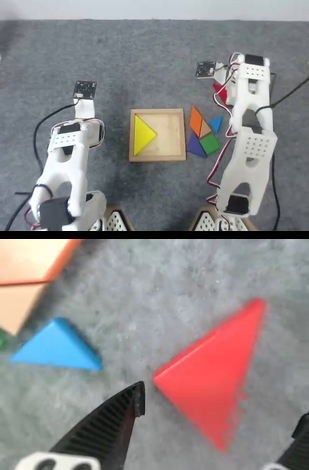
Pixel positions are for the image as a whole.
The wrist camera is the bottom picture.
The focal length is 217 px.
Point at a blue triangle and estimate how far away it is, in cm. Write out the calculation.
Location: (58, 352)
Edges: (56, 366), (61, 317)
Apparent span = √((61 - 56)² + (366 - 317)²) = 49 px
True span ≈ 2.7 cm
Depth = focal length · true span / apparent span = 217 · 2.7 / 49 = 12.0 cm
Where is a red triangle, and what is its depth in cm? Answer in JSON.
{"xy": [212, 383], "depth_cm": 12.4}
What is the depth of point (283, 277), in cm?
10.9
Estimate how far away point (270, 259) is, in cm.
10.6
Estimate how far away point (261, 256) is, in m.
0.105
